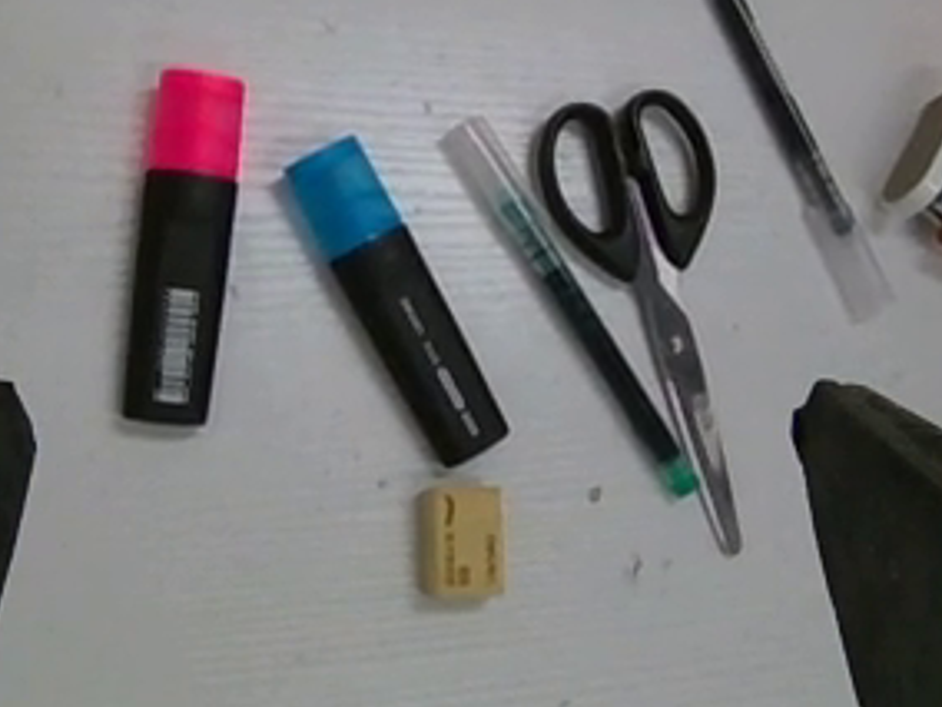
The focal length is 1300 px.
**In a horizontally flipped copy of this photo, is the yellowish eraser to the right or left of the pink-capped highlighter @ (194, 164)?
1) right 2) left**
2) left

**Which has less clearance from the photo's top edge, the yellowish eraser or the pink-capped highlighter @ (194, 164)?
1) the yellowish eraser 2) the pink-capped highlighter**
2) the pink-capped highlighter

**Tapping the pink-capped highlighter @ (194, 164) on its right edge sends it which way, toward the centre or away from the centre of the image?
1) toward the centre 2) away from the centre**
2) away from the centre

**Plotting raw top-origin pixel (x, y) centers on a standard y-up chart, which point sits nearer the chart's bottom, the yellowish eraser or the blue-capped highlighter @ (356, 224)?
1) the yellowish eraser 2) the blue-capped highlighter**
2) the blue-capped highlighter

